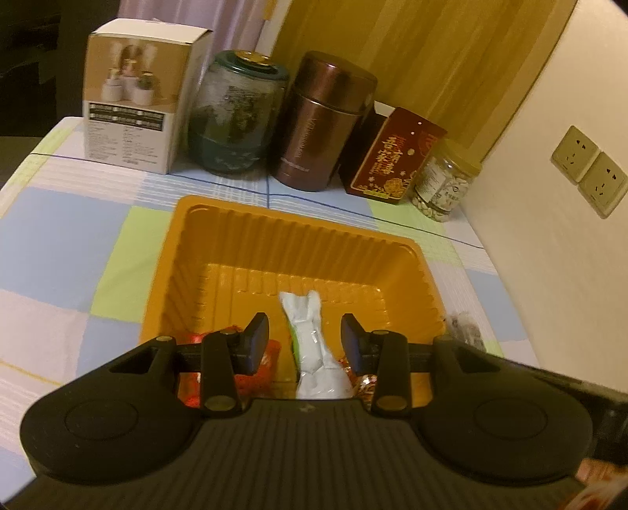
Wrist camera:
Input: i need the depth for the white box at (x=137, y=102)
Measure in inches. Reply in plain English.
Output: From the viewpoint of this photo, the white box at (x=137, y=102) is 10.6 inches away.
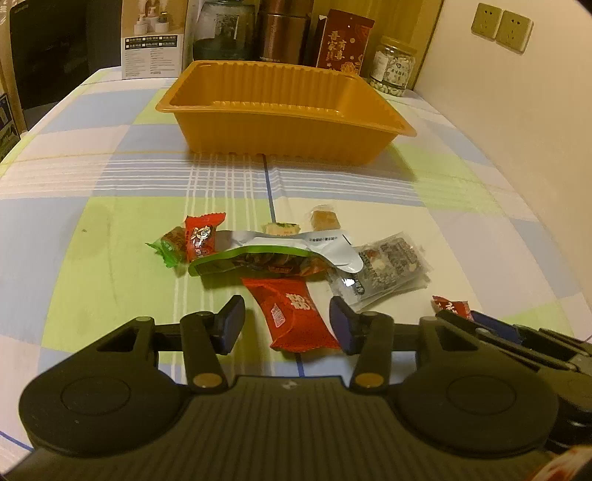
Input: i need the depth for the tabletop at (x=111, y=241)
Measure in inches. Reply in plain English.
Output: From the viewpoint of this photo, the tabletop at (x=111, y=241) is 7.3 inches away.
